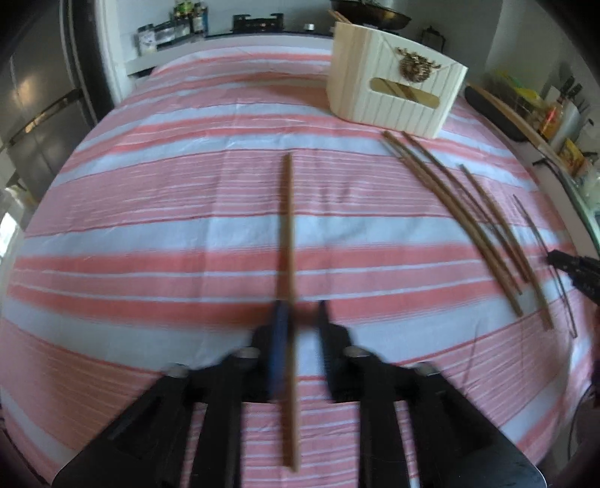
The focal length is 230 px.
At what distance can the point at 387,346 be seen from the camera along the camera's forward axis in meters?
0.12

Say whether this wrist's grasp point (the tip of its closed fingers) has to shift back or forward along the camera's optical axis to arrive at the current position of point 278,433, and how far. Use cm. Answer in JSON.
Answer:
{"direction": "back", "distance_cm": 3.9}

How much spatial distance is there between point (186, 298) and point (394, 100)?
29.0 cm

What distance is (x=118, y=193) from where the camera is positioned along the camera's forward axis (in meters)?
0.17

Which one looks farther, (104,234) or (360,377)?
(104,234)

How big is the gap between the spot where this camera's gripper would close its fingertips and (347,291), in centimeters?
3.2

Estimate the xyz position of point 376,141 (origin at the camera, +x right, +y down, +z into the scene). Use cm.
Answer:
(8.8, -12.0, 23.0)

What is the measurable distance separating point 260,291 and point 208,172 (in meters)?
0.12

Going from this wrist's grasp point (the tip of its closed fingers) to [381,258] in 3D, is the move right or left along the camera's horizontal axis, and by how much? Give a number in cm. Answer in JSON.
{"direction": "right", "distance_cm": 5.8}

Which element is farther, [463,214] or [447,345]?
[463,214]

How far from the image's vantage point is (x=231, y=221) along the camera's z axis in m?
0.16

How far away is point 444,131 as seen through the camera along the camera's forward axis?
28.3 centimetres

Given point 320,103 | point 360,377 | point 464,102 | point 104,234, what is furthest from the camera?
point 464,102

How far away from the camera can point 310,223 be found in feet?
0.53

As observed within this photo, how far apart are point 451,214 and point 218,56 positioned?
63.0cm

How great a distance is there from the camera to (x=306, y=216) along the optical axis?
16.6 cm

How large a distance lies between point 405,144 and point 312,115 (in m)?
0.12

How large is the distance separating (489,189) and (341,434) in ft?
1.04

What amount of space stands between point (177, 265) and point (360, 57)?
0.863 ft

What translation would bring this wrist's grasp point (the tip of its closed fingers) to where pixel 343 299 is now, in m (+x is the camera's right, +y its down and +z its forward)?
(0.027, -0.004, 0.005)

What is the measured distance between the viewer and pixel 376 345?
12.1cm

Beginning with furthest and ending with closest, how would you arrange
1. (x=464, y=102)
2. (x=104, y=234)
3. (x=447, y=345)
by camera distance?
1. (x=464, y=102)
2. (x=104, y=234)
3. (x=447, y=345)

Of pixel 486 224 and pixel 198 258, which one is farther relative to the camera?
pixel 486 224

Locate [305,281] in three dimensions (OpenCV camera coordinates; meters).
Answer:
(0.005, 0.020, 0.140)

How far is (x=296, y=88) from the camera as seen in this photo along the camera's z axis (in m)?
0.30

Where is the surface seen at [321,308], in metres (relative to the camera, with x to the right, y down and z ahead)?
(0.012, 0.031, 0.119)

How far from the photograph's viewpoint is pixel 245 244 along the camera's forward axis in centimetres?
15.0
